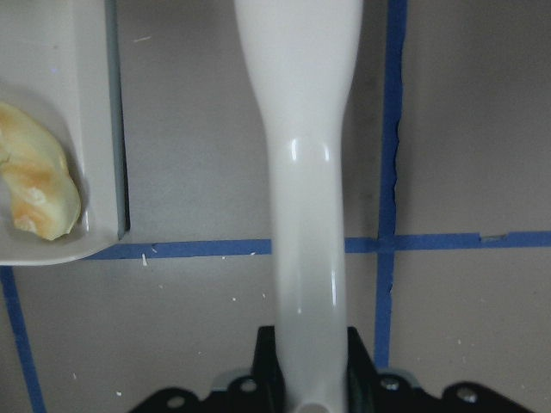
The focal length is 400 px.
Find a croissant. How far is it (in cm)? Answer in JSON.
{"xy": [33, 161], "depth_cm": 20.8}
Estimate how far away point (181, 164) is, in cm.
23.1
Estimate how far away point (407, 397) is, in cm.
10.6
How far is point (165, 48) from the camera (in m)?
0.21
